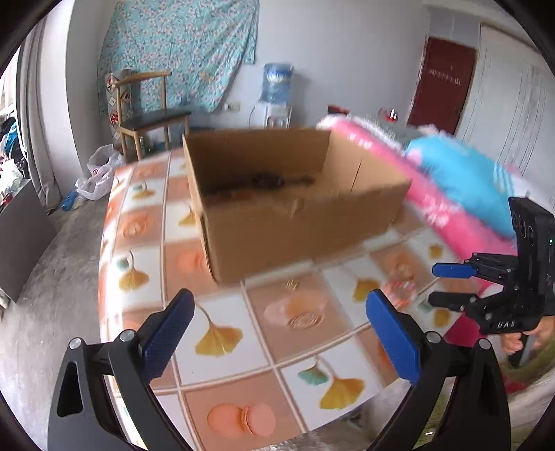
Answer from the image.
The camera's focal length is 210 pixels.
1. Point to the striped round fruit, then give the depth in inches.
I can't spot any striped round fruit.
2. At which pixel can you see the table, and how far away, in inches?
x=221, y=339, 8.0 inches
